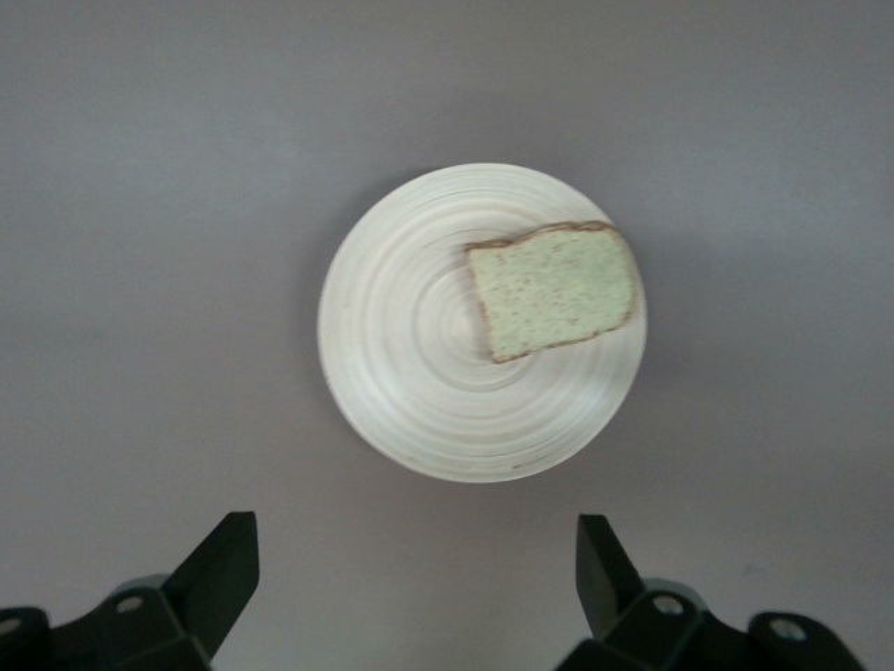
Depth to the plate near (419, 378), please. Give it in cm. Digits only.
53.8
